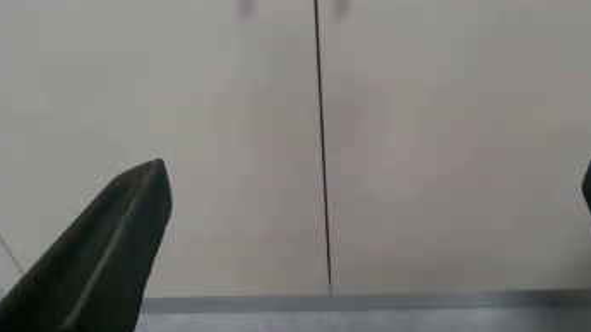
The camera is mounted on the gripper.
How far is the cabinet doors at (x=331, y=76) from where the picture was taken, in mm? 533 millimeters
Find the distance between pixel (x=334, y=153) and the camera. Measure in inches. 23.4 inches
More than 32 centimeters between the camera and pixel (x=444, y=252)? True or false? True
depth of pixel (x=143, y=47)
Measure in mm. 517 millimeters
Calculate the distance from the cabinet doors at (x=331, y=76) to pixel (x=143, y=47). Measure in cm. 17.1 centimeters
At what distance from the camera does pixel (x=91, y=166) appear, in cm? 61.1 centimeters
